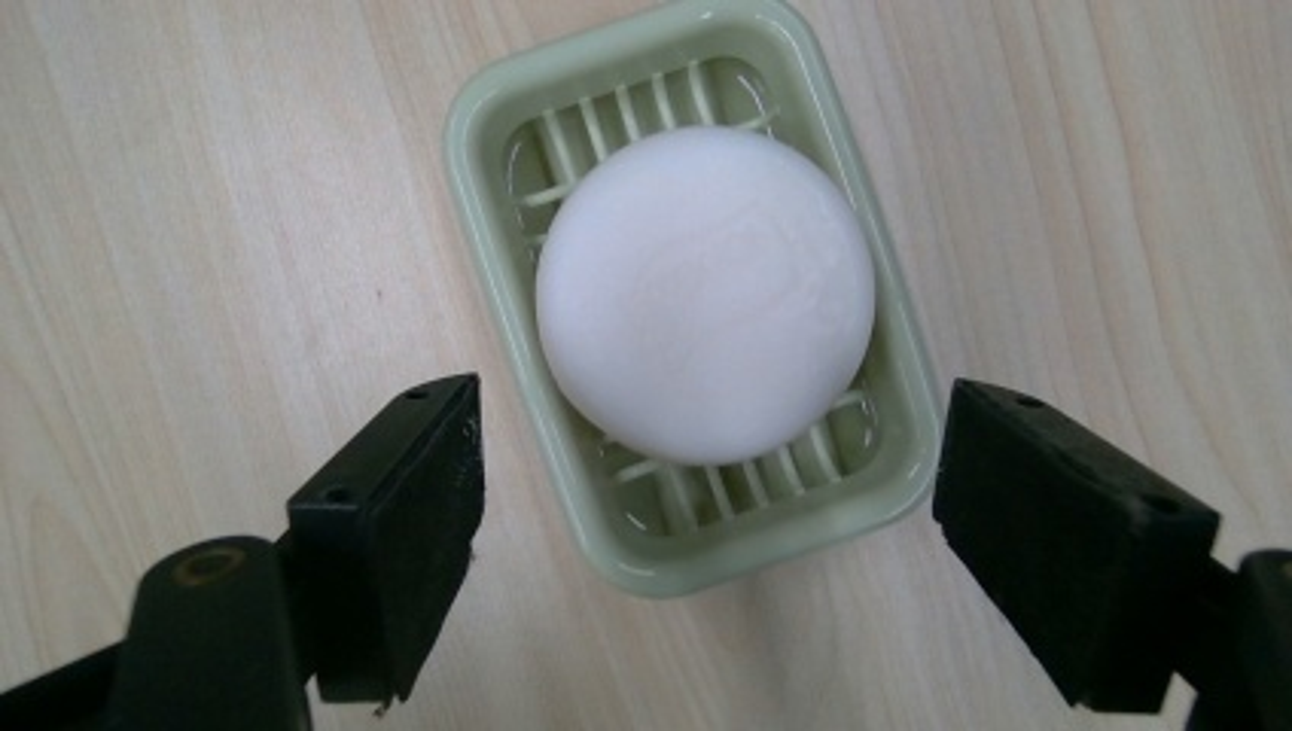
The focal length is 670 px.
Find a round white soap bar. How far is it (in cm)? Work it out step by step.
Pixel: (702, 296)
Endpoints: (606, 437), (800, 156)
Apparent size = √((800 − 606)² + (437 − 156)²) = 341 px
True size ≈ 6.3 cm
Depth = focal length × true size ÷ apparent size = 670 × 6.3 ÷ 341 = 12.4 cm
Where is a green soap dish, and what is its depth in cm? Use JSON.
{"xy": [486, 105], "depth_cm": 14.0}
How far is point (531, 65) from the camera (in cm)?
13.9
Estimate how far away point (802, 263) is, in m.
0.119
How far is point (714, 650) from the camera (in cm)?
17.6
